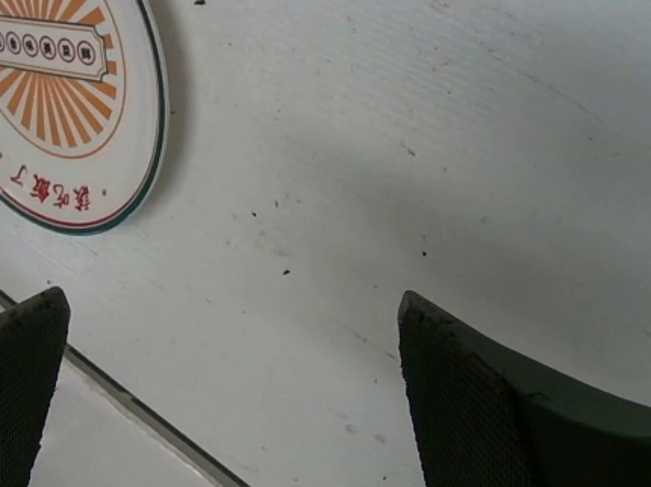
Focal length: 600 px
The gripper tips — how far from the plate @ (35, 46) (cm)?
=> 21.1 cm
